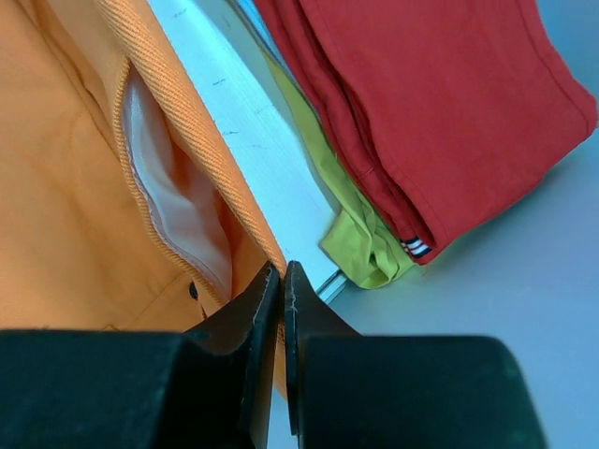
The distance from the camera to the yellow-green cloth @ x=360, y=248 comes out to 0.357 m.
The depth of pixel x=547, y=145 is 0.307 m.
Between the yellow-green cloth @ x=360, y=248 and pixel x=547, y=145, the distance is 0.182 m.
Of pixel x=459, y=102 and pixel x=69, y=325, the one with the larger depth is pixel x=459, y=102.
